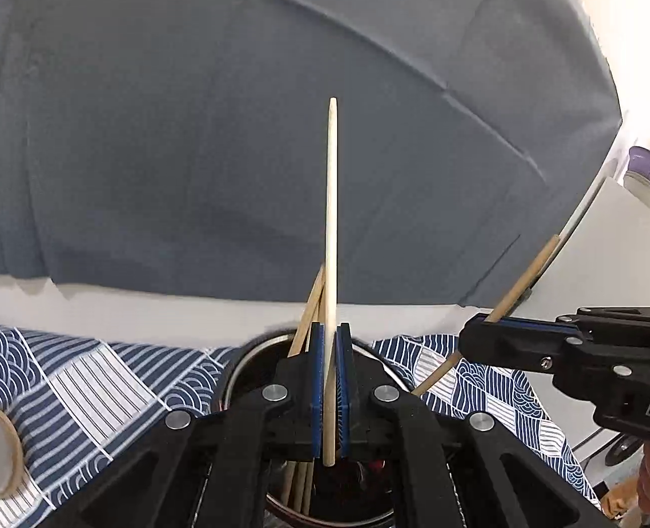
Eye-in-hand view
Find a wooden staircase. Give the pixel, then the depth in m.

No wooden staircase in view, so I can't say.

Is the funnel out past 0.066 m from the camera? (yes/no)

I can't tell, because I don't see any funnel.

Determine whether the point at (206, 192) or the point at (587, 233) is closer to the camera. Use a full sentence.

Out of the point at (206, 192) and the point at (587, 233), closest to the camera is the point at (206, 192).

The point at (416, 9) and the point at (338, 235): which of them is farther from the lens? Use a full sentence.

Of the point at (416, 9) and the point at (338, 235), the one with the larger depth is the point at (338, 235).

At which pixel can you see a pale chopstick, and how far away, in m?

(330, 241), 0.14 m

